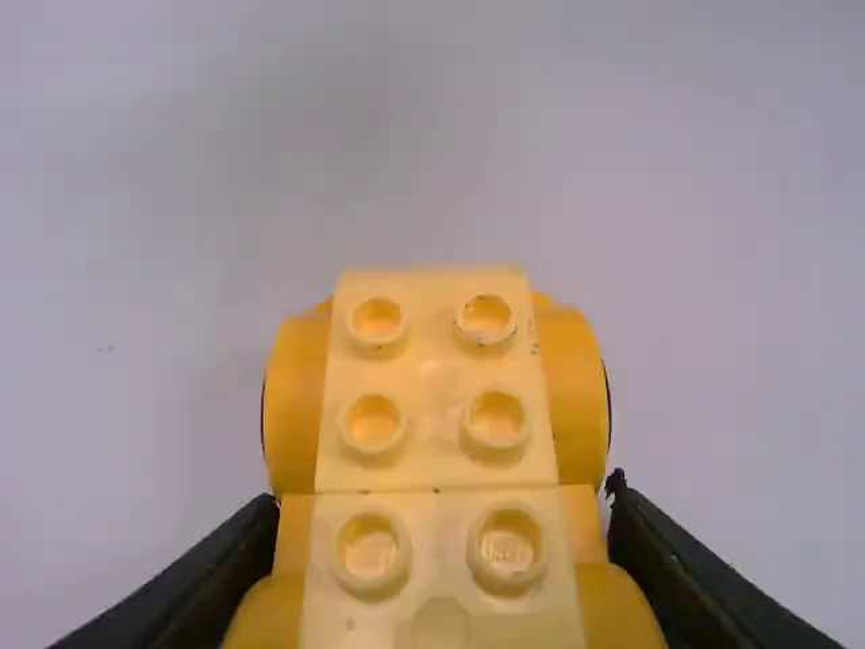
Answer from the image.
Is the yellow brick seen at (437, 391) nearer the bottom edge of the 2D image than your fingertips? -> no
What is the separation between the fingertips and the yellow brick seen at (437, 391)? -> about 1.5 in
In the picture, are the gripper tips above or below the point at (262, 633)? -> above
